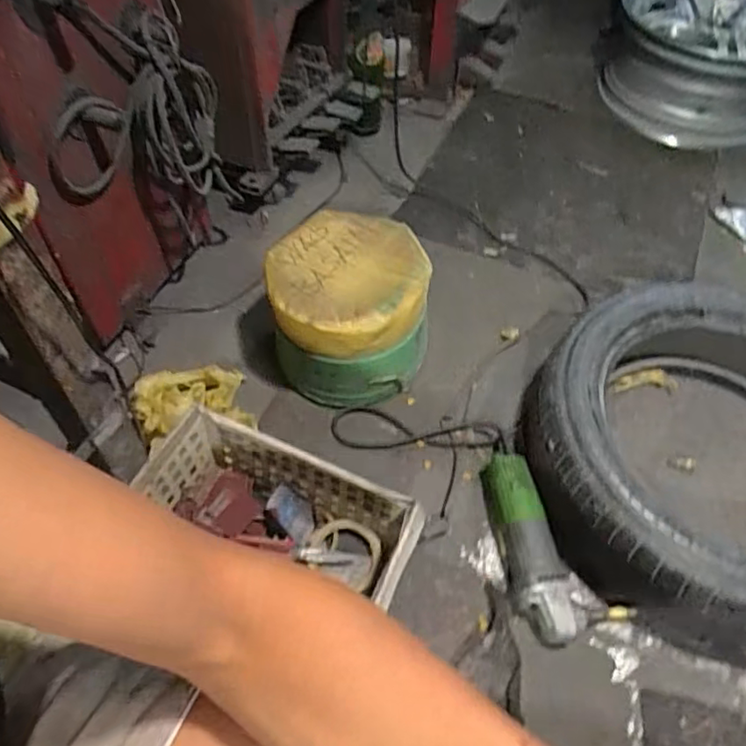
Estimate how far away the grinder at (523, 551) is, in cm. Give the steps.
Endpoints: (501, 452), (555, 648)
Physical size ~ 27.0 cm
Size in the image = sqrt((555 - 501)**2 + (648 - 452)**2) = 203 px
Focal length ~ 590 px
Distance from the camera = focal length * physical size / size in the image = 590 * 27.0 / 203 = 78.5 cm
